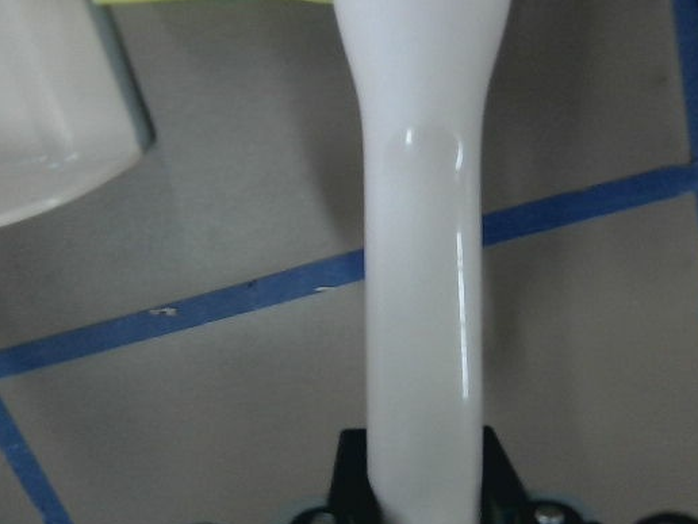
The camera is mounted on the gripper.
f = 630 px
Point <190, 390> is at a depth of 21.0 cm.
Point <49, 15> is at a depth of 16.3 cm.
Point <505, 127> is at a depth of 17.5 cm.
